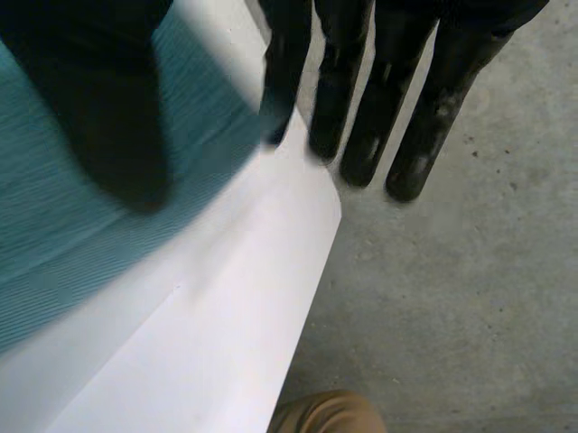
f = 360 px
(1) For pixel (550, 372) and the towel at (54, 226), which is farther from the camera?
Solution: pixel (550, 372)
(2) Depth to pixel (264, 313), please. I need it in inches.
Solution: The camera is 11.8 inches from pixel (264, 313).
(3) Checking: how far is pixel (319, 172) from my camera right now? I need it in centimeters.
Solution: Its depth is about 53.1 centimeters.
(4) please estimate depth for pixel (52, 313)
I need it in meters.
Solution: About 0.155 meters.
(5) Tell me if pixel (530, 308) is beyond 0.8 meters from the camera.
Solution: no
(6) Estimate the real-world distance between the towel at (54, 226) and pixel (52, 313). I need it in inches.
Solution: Around 1.6 inches, point to point.
